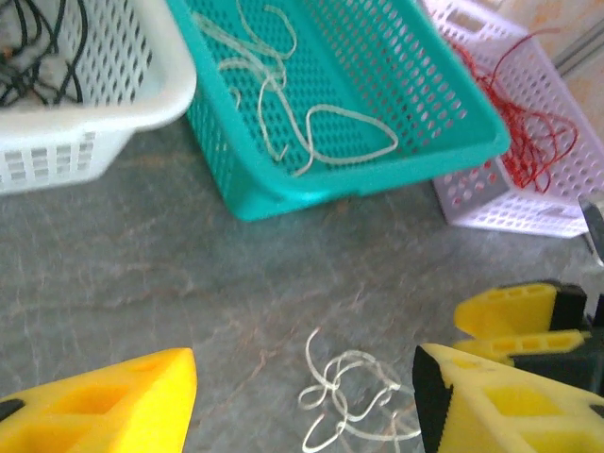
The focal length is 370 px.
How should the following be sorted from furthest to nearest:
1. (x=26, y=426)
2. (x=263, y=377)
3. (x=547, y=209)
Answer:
(x=547, y=209)
(x=263, y=377)
(x=26, y=426)

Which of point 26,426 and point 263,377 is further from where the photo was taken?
point 263,377

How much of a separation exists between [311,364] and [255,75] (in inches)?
10.65

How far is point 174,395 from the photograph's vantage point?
8.3cm

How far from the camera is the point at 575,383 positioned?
16.4 cm

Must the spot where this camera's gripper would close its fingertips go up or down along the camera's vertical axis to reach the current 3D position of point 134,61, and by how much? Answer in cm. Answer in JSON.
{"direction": "up", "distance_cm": 12.8}

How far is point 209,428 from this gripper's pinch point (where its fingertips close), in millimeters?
153

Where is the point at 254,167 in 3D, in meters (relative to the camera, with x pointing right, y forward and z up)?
(-0.021, 0.177, 0.029)

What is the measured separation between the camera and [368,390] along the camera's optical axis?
10.53 inches

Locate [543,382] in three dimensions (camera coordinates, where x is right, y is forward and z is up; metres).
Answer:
(0.046, 0.068, -0.029)

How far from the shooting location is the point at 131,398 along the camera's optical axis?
0.220 feet

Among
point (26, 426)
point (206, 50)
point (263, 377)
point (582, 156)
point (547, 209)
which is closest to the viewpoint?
point (26, 426)

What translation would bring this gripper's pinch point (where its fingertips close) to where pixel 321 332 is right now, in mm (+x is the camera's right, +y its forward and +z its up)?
(16, 178, -42)

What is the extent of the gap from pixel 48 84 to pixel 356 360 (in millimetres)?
290

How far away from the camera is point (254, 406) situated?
0.229m

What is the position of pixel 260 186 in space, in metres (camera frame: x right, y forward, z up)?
(-0.017, 0.178, 0.020)

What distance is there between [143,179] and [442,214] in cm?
29.9

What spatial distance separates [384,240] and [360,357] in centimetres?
11.3

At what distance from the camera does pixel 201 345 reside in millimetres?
231

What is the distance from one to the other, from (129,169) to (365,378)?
0.228m

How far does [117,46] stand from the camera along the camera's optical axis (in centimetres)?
21.8

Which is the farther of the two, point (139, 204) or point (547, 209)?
point (547, 209)

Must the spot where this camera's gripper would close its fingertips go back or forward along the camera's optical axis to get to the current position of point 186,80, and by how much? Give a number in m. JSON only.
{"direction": "forward", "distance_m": 0.089}

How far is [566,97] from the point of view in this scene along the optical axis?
20.26 inches

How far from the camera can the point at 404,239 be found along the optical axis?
356 millimetres

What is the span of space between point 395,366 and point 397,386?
14mm
